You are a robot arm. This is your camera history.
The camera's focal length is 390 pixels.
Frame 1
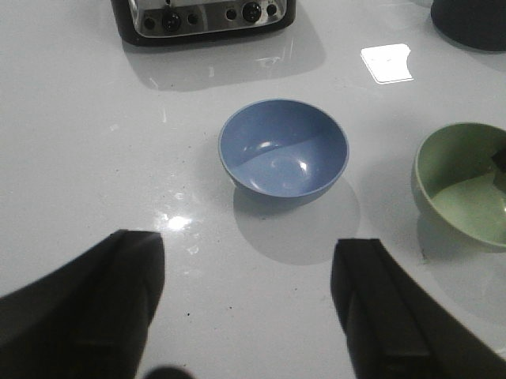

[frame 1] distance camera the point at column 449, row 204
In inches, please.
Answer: 16.2 in.
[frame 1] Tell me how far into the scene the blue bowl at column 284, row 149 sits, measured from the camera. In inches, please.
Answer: 18.0 in.
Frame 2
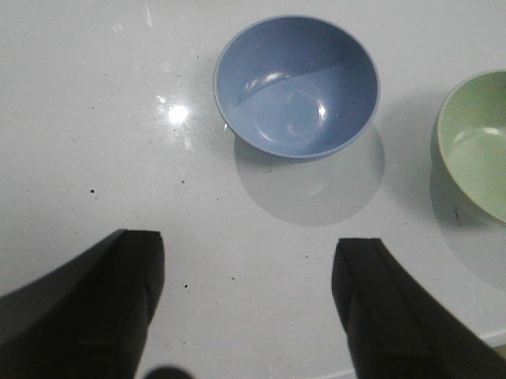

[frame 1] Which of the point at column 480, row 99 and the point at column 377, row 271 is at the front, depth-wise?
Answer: The point at column 377, row 271.
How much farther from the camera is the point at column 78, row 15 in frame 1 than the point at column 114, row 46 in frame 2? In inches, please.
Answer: 9.9 in.
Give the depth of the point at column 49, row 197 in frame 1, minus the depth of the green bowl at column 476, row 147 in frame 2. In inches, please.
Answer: 3.0 in.
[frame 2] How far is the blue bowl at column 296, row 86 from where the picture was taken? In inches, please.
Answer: 14.5 in.
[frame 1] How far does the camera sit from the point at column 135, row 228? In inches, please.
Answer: 15.7 in.
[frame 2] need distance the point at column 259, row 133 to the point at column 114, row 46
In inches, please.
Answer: 6.9 in.
